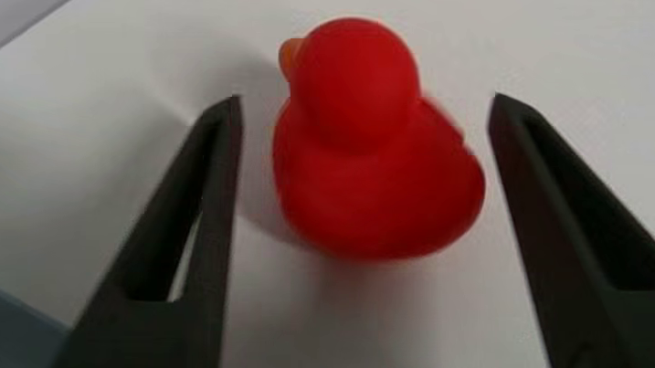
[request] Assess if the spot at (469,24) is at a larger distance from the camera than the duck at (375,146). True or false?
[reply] True.
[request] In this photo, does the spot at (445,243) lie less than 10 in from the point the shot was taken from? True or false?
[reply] True.
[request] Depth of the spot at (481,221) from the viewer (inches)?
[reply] 5.9 in.
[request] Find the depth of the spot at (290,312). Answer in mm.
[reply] 136 mm.
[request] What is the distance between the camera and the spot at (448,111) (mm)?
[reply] 163 mm.
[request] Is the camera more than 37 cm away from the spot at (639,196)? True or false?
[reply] False.
